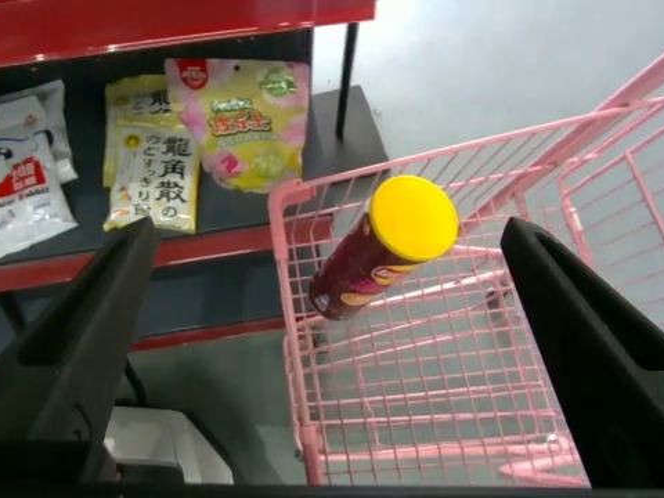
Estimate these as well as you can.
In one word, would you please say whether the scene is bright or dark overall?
Bright
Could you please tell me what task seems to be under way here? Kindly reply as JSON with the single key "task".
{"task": "moving a snack canister between a shopping cart and a store shelf"}
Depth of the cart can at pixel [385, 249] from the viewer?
32.6 centimeters
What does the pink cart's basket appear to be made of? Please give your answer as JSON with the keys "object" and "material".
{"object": "pink cart basket", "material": "coated metal wire"}
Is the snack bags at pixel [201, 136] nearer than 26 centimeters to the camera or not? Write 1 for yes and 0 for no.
0
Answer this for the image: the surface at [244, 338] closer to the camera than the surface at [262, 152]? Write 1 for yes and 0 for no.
0
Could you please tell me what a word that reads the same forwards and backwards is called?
A palindrome
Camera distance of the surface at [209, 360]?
107.4 centimeters
